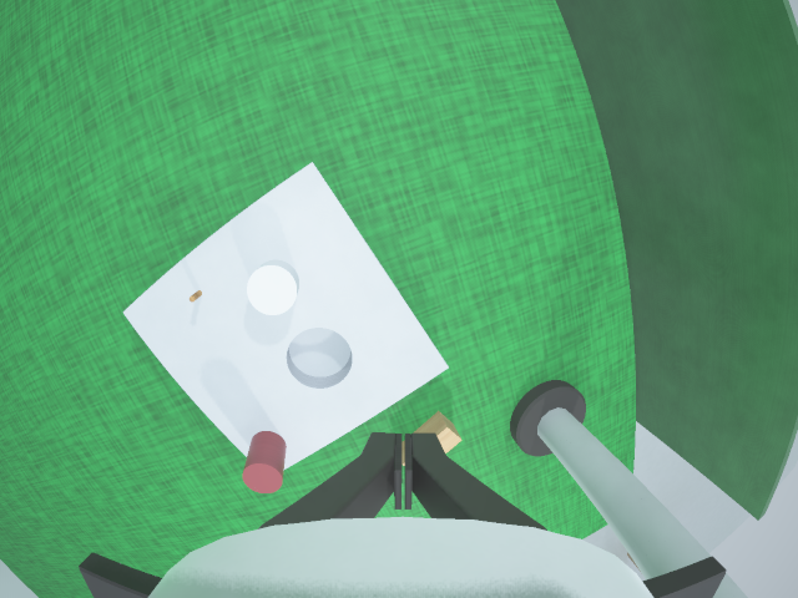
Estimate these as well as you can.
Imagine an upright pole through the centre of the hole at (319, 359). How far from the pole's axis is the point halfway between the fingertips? 5 centimetres.
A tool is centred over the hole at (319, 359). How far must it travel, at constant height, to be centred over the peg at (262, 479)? 10 centimetres.
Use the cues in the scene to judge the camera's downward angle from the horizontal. 72 deg.
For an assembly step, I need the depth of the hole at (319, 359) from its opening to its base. 2 centimetres.
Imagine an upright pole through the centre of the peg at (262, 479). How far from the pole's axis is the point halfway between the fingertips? 15 centimetres.
